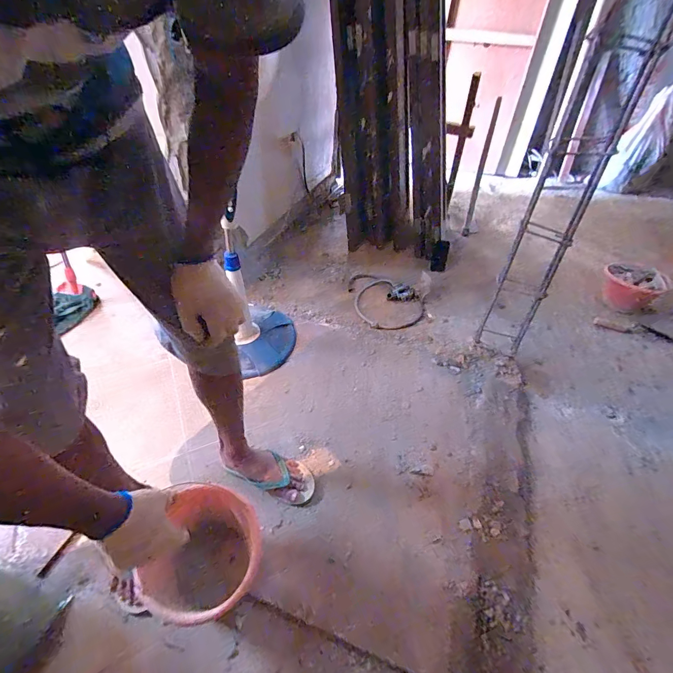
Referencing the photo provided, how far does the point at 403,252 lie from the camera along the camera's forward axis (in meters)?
2.117

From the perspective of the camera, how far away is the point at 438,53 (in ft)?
5.218

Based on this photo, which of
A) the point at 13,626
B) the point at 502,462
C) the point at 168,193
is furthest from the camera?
the point at 502,462

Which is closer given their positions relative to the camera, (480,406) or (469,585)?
(469,585)

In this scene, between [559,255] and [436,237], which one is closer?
[559,255]

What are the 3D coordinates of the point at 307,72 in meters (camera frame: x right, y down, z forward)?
(-0.177, -1.634, 2.212)

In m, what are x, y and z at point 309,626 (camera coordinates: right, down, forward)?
(-0.058, 0.626, 0.772)

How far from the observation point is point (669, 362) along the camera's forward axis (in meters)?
1.541

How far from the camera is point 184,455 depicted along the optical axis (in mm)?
1044

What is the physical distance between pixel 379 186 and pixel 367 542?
191.5cm

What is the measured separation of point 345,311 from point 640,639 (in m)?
1.369

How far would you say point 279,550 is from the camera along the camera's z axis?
86.8cm

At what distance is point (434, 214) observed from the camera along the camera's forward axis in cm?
212.8

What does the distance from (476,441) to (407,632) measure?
0.560 meters

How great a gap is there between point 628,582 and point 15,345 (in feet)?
4.483

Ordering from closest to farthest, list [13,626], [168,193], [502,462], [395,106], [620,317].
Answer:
[168,193]
[13,626]
[502,462]
[620,317]
[395,106]

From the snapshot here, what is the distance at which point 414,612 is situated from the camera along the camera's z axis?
0.795 metres

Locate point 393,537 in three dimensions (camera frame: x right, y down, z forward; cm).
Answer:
(14.5, 51.2, 91.0)

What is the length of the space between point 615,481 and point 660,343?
93.8cm

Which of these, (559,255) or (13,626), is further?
(559,255)

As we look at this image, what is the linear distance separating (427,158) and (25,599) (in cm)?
229.0

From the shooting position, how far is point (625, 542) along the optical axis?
956mm

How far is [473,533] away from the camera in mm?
913
